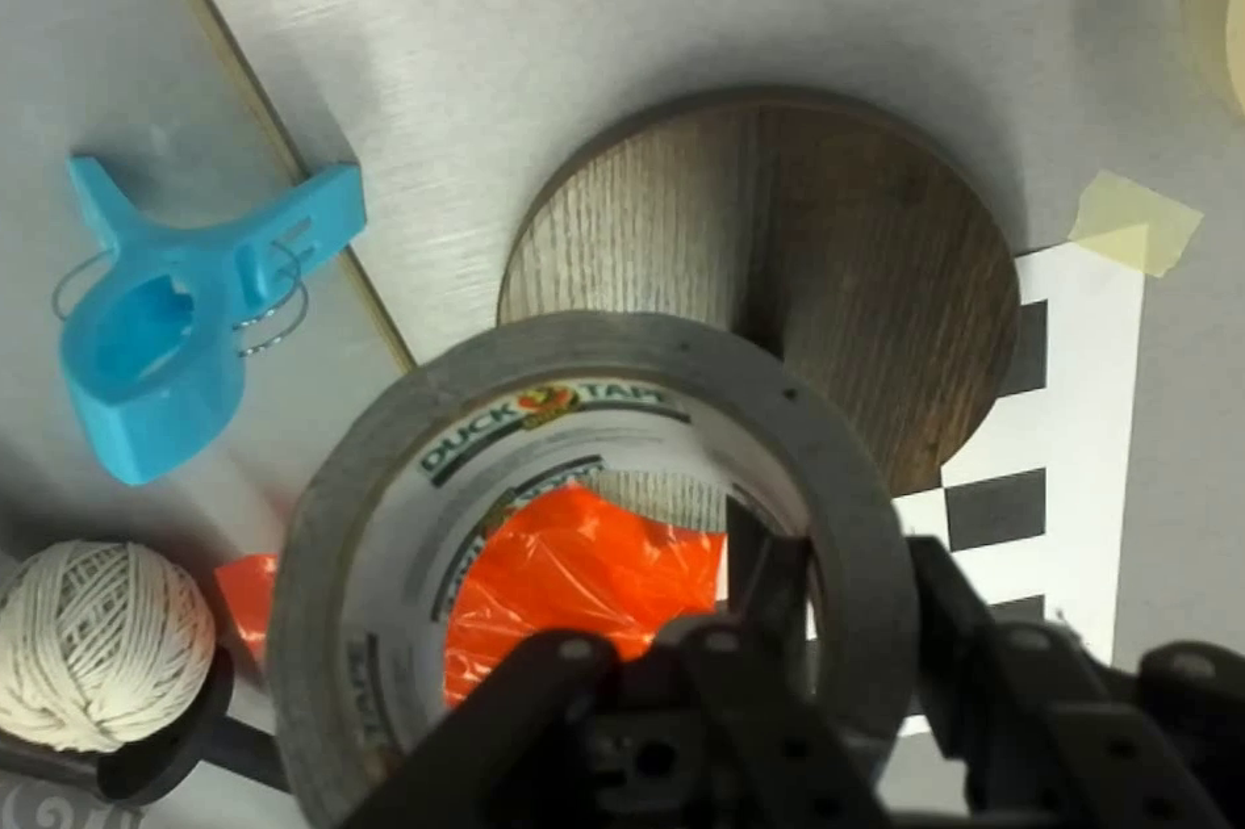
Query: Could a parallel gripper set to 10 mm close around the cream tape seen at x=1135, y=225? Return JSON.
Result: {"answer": false}
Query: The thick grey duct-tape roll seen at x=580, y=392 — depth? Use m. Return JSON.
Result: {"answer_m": 0.169}
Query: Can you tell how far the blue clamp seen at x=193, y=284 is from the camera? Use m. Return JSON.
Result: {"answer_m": 0.236}
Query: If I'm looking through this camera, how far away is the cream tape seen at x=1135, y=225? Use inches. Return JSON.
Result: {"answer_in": 12.3}
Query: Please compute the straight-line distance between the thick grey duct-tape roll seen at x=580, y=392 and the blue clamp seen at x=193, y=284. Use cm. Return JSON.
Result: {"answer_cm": 12.5}
